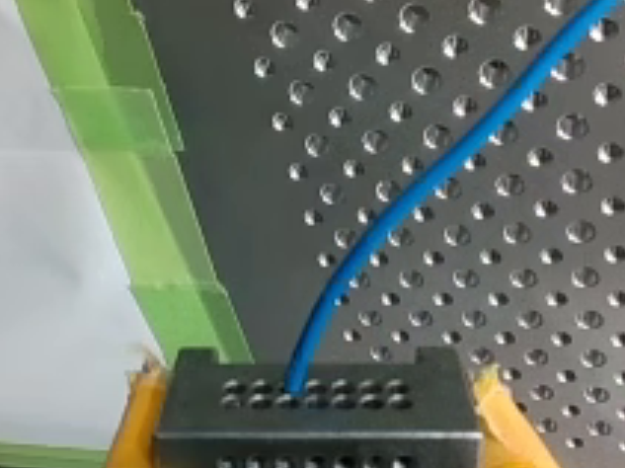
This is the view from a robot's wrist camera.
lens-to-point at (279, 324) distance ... 37 centimeters
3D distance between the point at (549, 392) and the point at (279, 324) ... 11 centimeters
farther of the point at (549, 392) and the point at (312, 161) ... the point at (549, 392)
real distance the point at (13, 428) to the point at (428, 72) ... 33 centimeters
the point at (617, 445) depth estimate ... 36 centimeters
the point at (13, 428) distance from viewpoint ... 49 centimeters
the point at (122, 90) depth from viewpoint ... 31 centimeters
